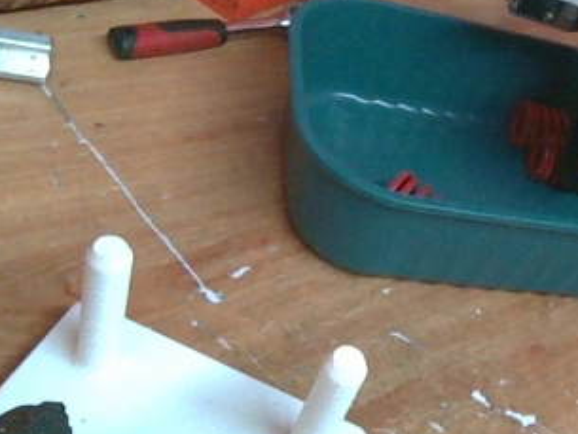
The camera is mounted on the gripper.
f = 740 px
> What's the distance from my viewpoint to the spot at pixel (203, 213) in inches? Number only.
14.1
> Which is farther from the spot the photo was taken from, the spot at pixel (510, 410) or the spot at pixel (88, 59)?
spot at pixel (88, 59)
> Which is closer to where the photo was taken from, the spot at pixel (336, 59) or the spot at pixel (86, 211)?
spot at pixel (86, 211)
